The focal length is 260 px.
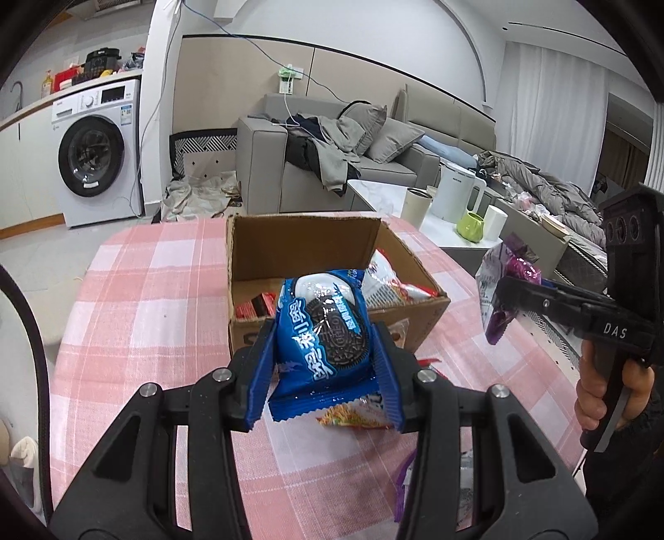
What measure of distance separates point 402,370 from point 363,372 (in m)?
0.026

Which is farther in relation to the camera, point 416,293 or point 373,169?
point 373,169

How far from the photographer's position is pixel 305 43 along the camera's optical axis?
4.899ft

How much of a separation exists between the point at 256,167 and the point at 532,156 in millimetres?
3417

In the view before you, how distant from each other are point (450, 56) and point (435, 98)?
698 millimetres

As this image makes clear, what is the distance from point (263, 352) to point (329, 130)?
65.70 inches

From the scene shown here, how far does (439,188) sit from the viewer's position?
0.970 metres

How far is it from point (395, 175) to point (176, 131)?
5.544 ft

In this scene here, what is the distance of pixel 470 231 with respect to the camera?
0.831m

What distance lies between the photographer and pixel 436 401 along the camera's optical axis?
0.216ft

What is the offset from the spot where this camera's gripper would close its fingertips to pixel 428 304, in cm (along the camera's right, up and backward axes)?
(9.7, -0.7, -9.5)

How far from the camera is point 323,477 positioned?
0.163 m

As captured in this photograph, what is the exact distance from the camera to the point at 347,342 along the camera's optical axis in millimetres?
113

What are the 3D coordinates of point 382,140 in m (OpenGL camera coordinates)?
(0.412, 0.876, -1.696)

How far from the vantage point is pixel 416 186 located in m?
1.771

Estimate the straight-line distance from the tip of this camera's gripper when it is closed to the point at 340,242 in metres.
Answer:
0.230

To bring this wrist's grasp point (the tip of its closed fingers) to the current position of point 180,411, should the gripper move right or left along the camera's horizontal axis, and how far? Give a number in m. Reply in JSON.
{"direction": "left", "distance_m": 0.047}

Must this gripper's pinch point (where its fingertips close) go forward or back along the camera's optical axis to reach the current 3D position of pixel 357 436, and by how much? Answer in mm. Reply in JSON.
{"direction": "forward", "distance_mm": 71}

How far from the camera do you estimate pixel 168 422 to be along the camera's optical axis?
0.201 feet

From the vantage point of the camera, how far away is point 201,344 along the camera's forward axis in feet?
0.844

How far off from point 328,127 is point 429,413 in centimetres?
173.0

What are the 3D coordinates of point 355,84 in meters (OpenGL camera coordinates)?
(0.256, 1.536, -1.838)

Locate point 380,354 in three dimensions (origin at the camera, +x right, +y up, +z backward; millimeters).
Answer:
(23, -40, -102)

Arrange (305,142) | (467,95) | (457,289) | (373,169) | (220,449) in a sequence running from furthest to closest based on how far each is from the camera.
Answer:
(467,95) > (373,169) > (305,142) > (457,289) > (220,449)

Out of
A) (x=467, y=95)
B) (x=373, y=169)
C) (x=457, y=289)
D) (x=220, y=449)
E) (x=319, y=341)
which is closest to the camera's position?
(x=220, y=449)

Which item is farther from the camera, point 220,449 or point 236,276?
point 236,276

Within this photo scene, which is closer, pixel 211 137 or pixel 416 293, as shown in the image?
pixel 416 293
